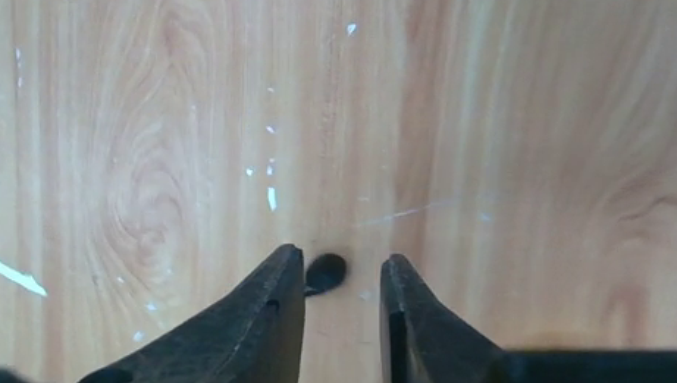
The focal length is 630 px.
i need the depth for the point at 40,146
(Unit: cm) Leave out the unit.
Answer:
23.8
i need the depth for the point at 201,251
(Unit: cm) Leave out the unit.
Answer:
25.0
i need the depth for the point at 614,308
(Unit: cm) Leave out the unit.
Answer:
25.8
